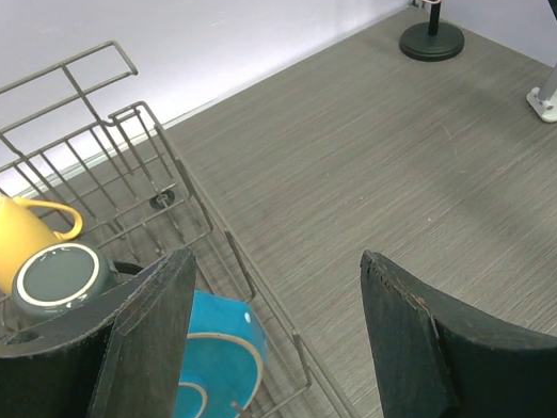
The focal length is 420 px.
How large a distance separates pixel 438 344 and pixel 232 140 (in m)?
0.613

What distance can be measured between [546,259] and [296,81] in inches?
18.98

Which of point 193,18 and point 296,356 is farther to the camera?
point 193,18

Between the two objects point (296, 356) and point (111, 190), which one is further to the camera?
point (111, 190)

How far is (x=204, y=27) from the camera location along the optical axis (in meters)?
0.690

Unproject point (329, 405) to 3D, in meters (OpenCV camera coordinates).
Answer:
(0.049, 0.190, 0.402)

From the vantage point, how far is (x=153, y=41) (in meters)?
0.660

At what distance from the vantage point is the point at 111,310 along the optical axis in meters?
0.091

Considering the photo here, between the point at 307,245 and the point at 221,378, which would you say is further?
the point at 307,245

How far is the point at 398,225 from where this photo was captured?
20.46 inches

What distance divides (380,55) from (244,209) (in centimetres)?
40.5

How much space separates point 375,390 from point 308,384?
0.077 meters

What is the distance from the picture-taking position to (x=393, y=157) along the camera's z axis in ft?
1.945

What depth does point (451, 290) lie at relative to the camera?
17.93 inches

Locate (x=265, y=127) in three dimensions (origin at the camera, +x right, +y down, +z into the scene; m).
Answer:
(-0.021, -0.131, 0.674)

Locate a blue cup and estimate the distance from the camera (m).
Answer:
(210, 368), 0.289 m

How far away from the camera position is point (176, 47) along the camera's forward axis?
0.686 metres

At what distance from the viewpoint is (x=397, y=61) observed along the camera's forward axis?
73.8 cm
